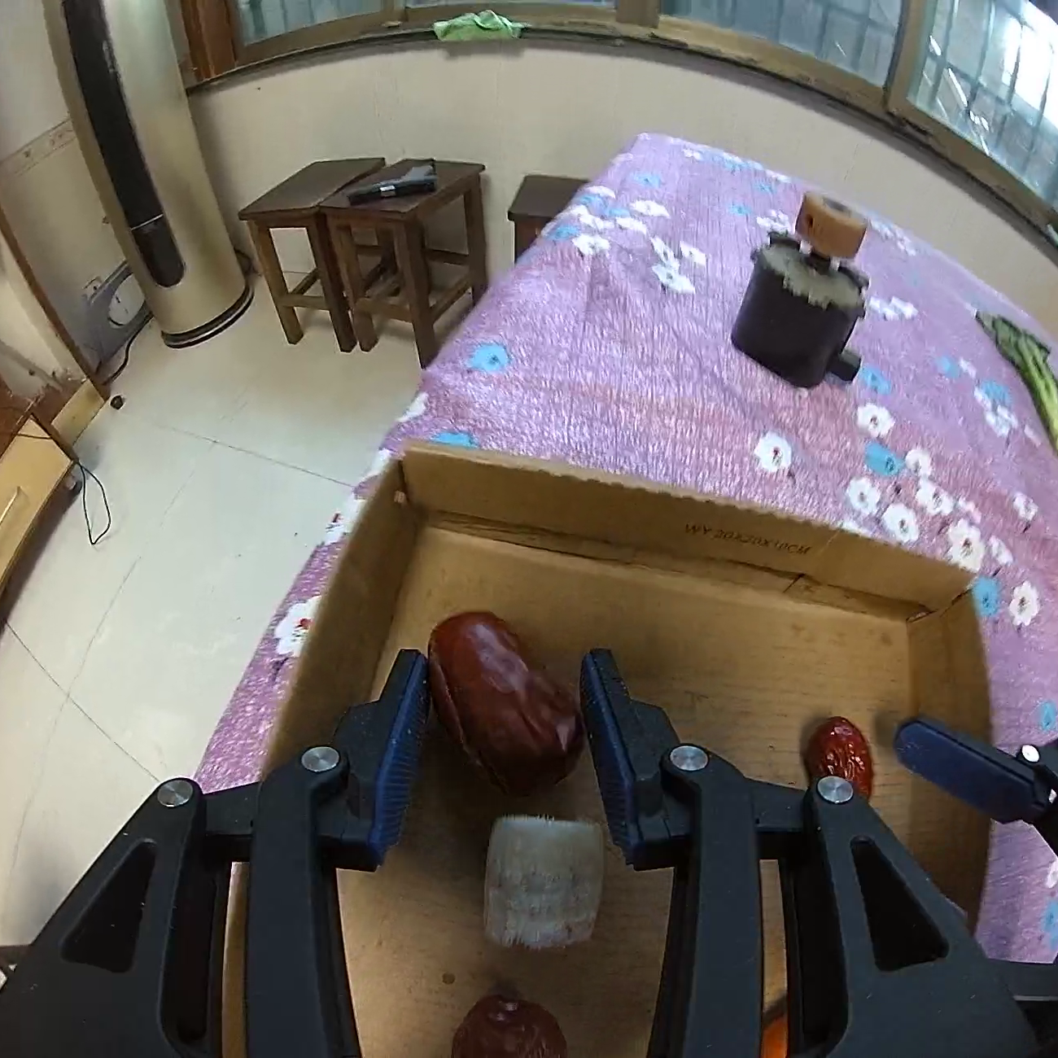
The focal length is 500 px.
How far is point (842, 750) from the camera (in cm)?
11.1
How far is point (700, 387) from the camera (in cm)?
19.4
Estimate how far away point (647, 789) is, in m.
0.072
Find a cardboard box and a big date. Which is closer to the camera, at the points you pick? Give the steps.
Cardboard box: at (752, 622), depth ≈ 14.6 cm
Big date: at (503, 710), depth ≈ 10.0 cm
Depths: 10.0 < 14.6
Answer: big date
